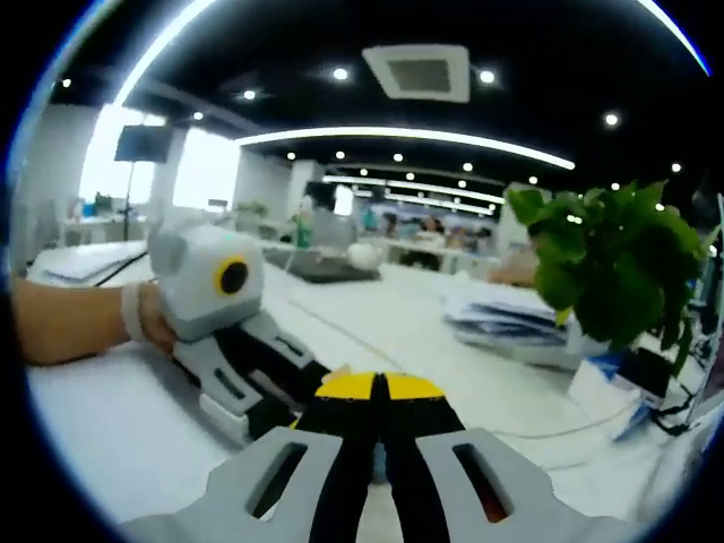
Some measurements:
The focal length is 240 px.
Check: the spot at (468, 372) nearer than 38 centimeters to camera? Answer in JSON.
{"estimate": true}
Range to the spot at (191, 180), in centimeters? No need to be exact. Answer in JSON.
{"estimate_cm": 341}
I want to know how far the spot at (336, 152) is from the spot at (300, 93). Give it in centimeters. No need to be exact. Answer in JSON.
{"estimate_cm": 263}
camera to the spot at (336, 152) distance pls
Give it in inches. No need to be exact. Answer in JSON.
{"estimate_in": 215}
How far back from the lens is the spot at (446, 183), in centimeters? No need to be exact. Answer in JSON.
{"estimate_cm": 538}
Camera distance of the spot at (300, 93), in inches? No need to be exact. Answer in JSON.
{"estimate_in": 112}
